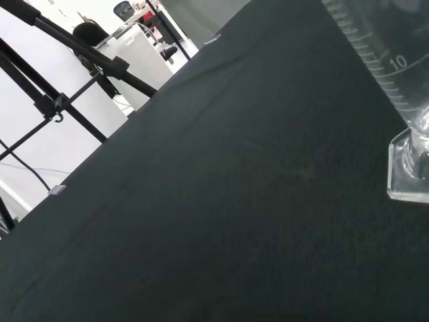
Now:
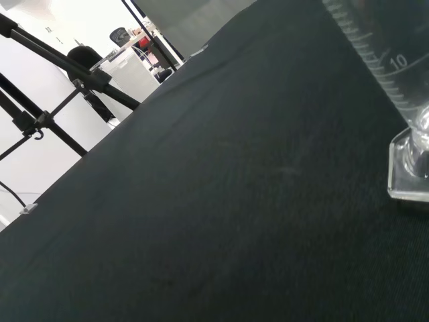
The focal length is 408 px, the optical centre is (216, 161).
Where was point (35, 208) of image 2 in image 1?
[64, 189]
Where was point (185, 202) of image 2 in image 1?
[213, 195]
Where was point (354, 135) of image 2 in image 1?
[360, 147]
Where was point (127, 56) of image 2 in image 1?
[134, 33]
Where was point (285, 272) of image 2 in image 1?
[303, 258]
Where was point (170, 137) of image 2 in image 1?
[192, 131]
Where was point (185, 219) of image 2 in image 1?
[215, 210]
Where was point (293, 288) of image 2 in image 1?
[310, 271]
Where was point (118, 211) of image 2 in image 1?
[150, 199]
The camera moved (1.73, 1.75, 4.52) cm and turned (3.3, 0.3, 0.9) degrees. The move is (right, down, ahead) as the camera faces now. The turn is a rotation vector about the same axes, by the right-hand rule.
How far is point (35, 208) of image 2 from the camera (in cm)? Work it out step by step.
Match in image 1: (64, 189)
Lens distortion: small
Corrected for the turn = (64, 189) rotated by (-3.3, -0.3, -0.9) degrees = (61, 215)
Disparity in x = 61 - 35 = 26 px
Pixels from centre = 61 - 216 = -155 px
Depth = (focal length * move right - pixels from centre * move ahead) / disparity = (408 * 1.73 - (-155) * 4.52) / 26 = (705.84 - (-700.6)) / 26 = 1406.44 / 26 = 54.1 cm
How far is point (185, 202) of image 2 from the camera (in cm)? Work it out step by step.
Match in image 1: (213, 195)
Lens distortion: small
Corrected for the turn = (213, 195) rotated by (-3.3, -0.3, -0.9) degrees = (212, 219)
Disparity in x = 212 - 185 = 27 px
Pixels from centre = 212 - 216 = -4 px
Depth = (focal length * move right - pixels from centre * move ahead) / disparity = (408 * 1.73 - (-4) * 4.52) / 27 = (705.84 - (-18.08)) / 27 = 723.92 / 27 = 26.8 cm
